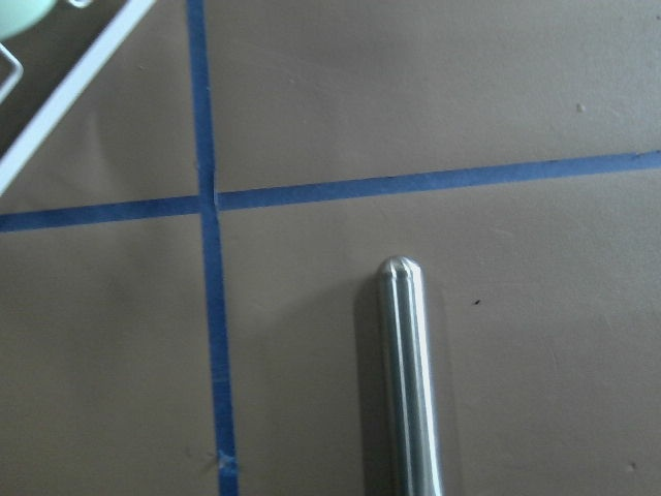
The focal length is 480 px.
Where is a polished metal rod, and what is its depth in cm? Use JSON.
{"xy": [400, 274], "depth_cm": 23.8}
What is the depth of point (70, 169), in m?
0.26
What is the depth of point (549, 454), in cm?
24.6
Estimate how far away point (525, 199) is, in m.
0.26
